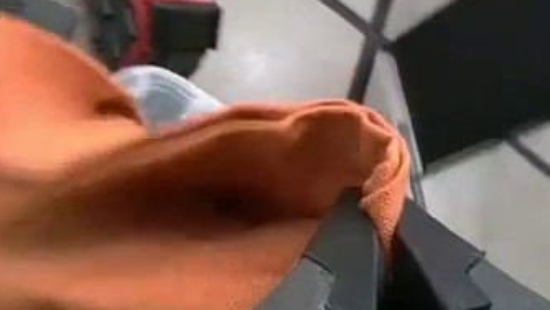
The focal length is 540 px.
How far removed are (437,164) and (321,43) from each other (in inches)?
23.72

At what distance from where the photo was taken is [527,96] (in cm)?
151.4

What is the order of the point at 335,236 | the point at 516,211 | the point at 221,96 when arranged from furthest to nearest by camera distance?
the point at 516,211 → the point at 221,96 → the point at 335,236

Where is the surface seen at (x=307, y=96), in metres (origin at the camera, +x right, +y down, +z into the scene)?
(0.113, -0.201, 1.803)

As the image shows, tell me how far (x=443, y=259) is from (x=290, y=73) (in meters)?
1.748

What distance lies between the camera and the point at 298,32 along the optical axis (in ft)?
6.200

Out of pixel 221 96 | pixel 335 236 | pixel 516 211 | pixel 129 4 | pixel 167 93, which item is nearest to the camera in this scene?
pixel 335 236

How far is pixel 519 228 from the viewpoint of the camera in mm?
2218

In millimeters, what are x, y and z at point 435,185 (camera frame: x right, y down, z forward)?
(622, 116, 2013)

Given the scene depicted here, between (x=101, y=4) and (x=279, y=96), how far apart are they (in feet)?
2.079

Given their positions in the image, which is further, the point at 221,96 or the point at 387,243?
the point at 221,96

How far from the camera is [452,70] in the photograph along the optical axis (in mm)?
1773

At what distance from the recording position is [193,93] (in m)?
0.348

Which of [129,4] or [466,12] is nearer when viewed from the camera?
[129,4]

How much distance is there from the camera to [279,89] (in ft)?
5.718

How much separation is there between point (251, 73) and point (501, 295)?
65.63 inches

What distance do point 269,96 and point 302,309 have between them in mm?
1665

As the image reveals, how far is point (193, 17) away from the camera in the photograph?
1136mm

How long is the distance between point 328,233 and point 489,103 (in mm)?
1701

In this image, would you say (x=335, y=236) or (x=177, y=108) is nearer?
(x=335, y=236)

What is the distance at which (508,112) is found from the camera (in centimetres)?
157.6

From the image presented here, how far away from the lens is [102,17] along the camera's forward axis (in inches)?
51.96

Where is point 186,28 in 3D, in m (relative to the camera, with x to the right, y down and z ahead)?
(-0.187, -0.273, 1.152)
